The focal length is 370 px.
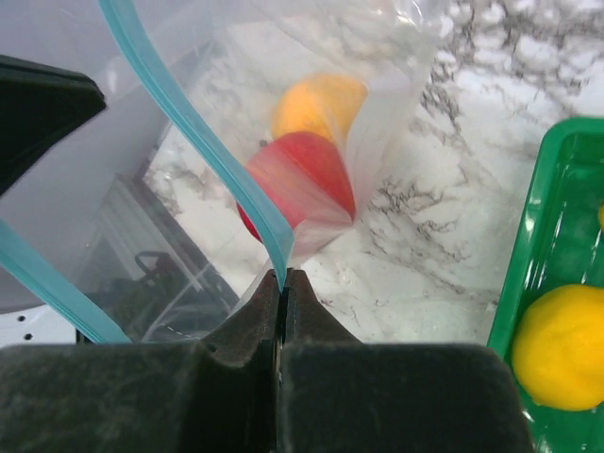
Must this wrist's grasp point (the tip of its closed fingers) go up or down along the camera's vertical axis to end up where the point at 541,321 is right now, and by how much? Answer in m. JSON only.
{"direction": "down", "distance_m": 0.040}

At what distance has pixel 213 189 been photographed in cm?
49.0

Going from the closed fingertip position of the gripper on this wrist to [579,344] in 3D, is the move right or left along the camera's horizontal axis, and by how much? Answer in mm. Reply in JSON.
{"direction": "right", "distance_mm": 169}

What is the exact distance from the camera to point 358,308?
1.191 ft

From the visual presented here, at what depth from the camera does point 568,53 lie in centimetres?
29.2

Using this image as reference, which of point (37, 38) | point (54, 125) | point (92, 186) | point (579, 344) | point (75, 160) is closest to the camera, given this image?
point (54, 125)

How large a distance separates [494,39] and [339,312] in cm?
29.0

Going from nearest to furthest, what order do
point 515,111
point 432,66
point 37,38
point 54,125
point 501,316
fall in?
point 54,125 < point 501,316 < point 515,111 < point 432,66 < point 37,38

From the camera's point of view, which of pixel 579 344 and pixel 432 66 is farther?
pixel 432 66

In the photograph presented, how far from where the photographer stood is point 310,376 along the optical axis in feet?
0.102

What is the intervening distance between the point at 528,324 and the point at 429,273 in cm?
9.8

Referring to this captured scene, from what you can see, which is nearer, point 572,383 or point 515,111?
point 572,383

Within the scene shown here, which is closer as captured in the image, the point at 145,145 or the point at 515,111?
the point at 515,111

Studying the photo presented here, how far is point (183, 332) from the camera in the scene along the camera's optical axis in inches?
19.00

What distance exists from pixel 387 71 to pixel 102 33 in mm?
414

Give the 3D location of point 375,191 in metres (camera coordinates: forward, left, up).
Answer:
(0.368, -0.070, 0.038)

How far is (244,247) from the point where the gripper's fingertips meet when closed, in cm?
30.8

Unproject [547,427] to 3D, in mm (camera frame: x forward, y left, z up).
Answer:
(268, -179, -145)

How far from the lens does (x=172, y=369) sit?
32mm

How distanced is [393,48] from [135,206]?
471 millimetres

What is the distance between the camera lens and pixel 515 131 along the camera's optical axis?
30.6cm

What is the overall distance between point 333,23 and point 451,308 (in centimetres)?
25.3

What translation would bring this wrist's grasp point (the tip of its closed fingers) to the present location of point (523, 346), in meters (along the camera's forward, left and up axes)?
(0.090, -0.148, -0.057)

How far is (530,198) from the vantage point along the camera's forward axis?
9.47 inches

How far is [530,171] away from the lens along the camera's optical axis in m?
0.297

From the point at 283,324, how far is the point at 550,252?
0.887 ft

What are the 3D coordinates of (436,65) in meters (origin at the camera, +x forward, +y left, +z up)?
(0.348, -0.125, 0.155)
